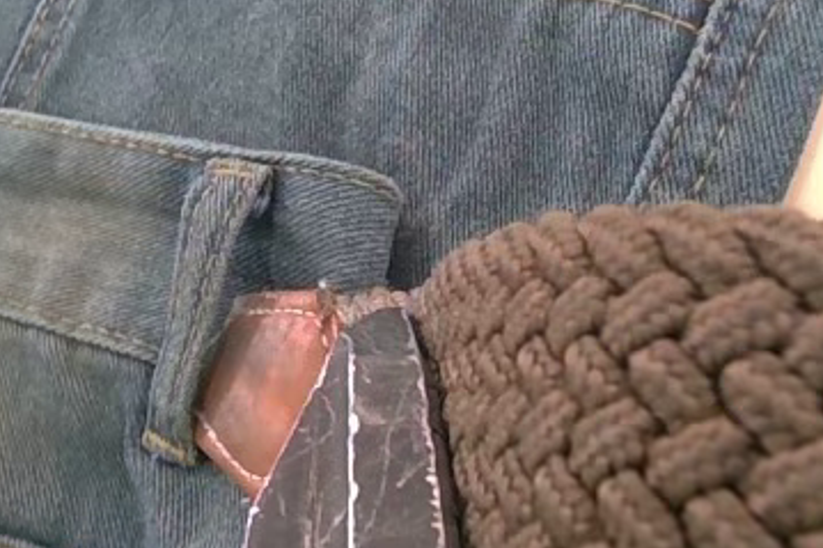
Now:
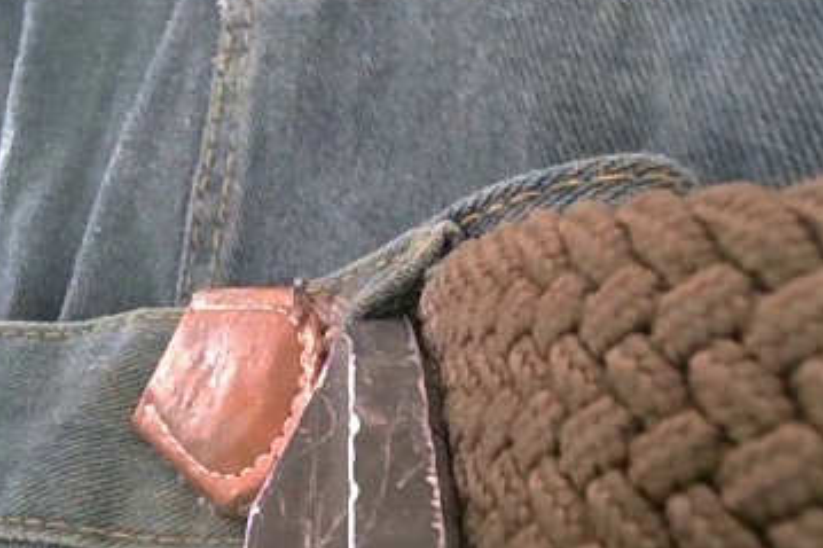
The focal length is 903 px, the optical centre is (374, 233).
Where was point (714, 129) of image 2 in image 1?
[385, 89]
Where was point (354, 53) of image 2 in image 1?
out of view
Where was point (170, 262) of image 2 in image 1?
[1, 64]
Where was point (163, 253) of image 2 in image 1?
out of view
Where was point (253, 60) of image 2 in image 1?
out of view
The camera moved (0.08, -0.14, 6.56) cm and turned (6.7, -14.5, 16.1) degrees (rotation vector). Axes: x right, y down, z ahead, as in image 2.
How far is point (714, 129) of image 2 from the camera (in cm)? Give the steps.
In image 1: (385, 89)
Lens distortion: small
Corrected for the turn = (385, 89) rotated by (-6.7, 14.5, -16.1) degrees = (588, 162)
Shift in x = 588 - 714 = -126 px
Pixels from centre = 588 - 374 = 214 px
Depth = (focal length · move right - pixels from centre · move ahead) / shift = (903 · 0.08 - 214 · 6.56) / (-126) = (72.24 - 1403.84) / (-126) = -1331.6 / (-126) = 10.6 cm
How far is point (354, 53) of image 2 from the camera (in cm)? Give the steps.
In image 1: out of view, so can't triangulate
Depth by eye ≈ 14.7 cm
